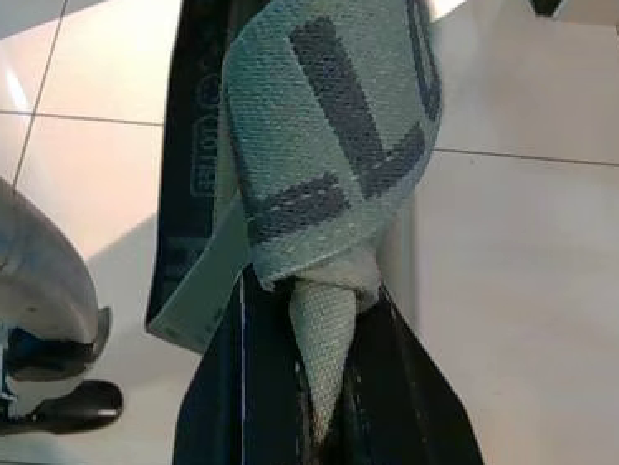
From the viewpoint of this photo, the spot at x=412, y=110 is 83 mm away.
In the depth comparison of the spot at x=368, y=47 and the spot at x=10, y=108, the closer one is the spot at x=368, y=47.
distance from the spot at x=412, y=110 to the spot at x=389, y=396 is roughly 34 mm
Out of the spot at x=426, y=389 and the spot at x=43, y=452, the one further from the camera is the spot at x=43, y=452.
In the real scene, the spot at x=426, y=389 and the spot at x=358, y=419 are separated by 10 mm, point to point.
